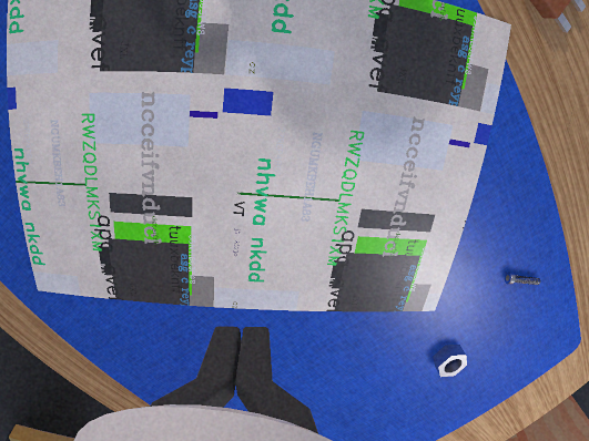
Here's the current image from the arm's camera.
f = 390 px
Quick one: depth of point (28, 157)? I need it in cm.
19.8 cm
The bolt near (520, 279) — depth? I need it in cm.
27.1 cm
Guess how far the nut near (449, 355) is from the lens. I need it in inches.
11.4 in
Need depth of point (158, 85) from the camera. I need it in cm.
19.2 cm
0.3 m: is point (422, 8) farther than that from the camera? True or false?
false
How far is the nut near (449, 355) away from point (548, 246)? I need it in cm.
12.0 cm
